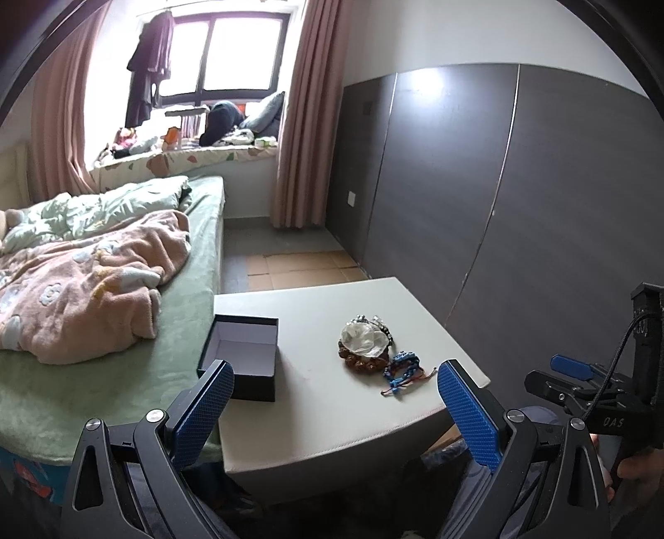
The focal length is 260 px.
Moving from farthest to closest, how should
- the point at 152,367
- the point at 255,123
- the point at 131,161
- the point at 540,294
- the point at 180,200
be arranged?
the point at 255,123
the point at 131,161
the point at 180,200
the point at 540,294
the point at 152,367

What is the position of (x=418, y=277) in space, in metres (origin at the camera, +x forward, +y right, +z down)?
(1.075, 0.366, -0.044)

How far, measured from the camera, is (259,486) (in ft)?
0.941

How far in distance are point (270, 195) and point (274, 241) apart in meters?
0.386

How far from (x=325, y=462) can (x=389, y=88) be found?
60.03 inches

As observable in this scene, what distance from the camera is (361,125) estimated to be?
134.5cm

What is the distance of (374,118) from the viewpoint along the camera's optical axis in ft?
3.964

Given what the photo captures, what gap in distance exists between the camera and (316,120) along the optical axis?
1.478 meters

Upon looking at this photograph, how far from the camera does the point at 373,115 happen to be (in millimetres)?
1212

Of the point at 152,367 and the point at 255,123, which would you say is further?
the point at 255,123

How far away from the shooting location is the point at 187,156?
1402 mm

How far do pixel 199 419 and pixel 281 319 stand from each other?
0.395 m

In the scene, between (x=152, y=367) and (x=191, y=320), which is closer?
(x=152, y=367)

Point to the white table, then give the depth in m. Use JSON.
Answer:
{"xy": [316, 423], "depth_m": 0.302}

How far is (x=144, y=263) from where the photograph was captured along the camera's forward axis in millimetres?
468

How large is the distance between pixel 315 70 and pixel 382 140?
2.467ft

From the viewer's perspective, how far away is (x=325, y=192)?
186.2 cm

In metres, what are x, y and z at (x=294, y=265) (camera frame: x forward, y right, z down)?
(1.513, -0.234, -0.132)
